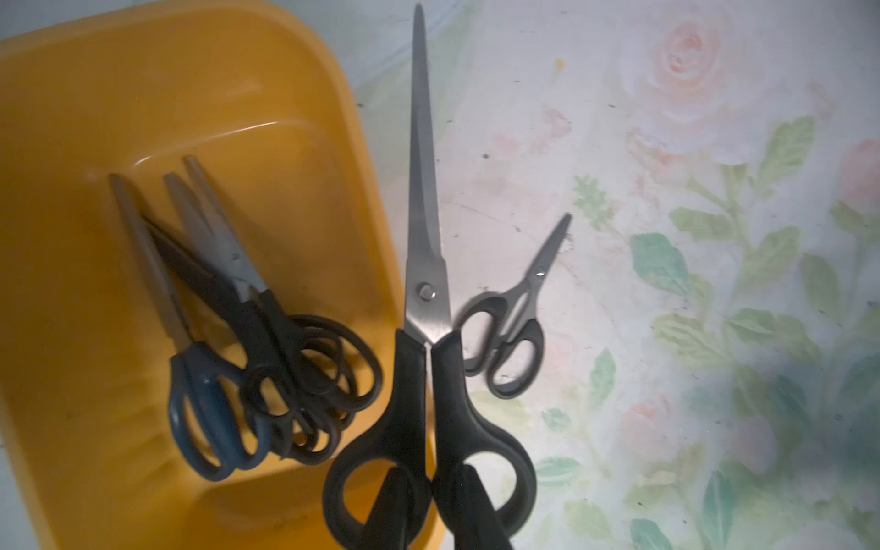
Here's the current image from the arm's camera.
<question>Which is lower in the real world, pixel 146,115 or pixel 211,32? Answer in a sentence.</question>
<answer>Of pixel 146,115 and pixel 211,32, pixel 146,115 is lower.</answer>
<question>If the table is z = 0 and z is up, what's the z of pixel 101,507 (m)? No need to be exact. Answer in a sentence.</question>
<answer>Pixel 101,507 is 0.03 metres above the table.</answer>
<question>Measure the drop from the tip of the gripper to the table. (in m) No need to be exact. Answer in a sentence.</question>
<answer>The fingertips are 0.10 metres off the table.</answer>
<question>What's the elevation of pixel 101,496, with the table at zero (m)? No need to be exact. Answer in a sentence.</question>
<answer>Measured up from the table, pixel 101,496 is at 0.03 metres.</answer>
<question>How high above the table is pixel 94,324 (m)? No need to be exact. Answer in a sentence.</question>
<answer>Relative to the table, the height of pixel 94,324 is 0.02 metres.</answer>
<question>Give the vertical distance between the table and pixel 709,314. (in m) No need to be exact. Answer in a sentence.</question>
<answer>Pixel 709,314 is 0.00 metres above the table.</answer>
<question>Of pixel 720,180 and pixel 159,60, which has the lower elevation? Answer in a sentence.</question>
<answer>The one that's lower is pixel 720,180.</answer>
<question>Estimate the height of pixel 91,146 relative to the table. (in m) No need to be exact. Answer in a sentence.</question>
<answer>Relative to the table, the height of pixel 91,146 is 0.02 metres.</answer>
